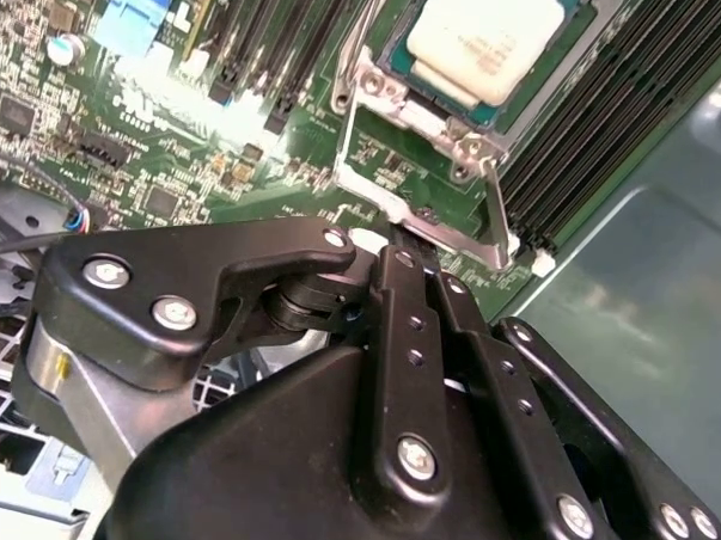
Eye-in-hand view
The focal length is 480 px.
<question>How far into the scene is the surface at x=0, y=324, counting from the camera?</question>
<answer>21.1 cm</answer>
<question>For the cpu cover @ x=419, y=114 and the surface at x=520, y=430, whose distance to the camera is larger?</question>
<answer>The cpu cover @ x=419, y=114</answer>
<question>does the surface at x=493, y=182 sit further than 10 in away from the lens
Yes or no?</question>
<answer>No</answer>
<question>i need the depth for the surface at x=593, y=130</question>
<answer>18.6 cm</answer>
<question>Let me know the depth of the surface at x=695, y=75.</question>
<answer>17.4 cm</answer>
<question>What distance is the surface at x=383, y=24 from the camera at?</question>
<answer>16.0 cm</answer>
